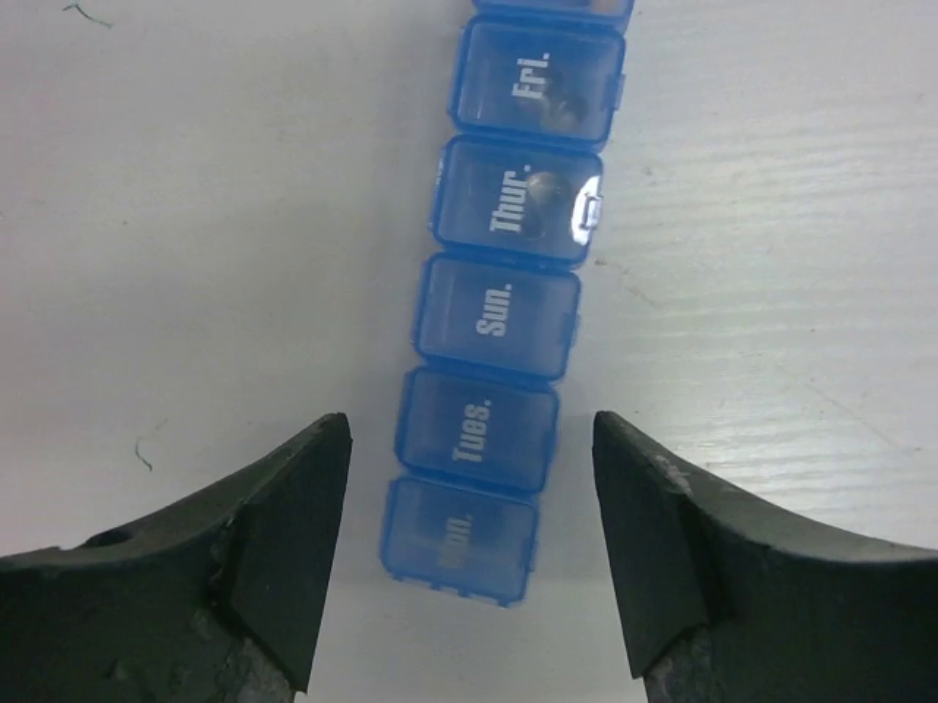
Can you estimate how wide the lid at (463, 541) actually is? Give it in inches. Best guess: 1.0 inches.
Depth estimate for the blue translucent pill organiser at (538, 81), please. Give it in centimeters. Around 13.2 centimeters.
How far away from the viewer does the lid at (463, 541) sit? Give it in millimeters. About 142 millimeters.
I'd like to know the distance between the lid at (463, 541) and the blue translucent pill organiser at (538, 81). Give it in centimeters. About 11.2 centimeters, straight-line.
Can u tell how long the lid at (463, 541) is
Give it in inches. I'd put the lid at (463, 541) at 1.5 inches.
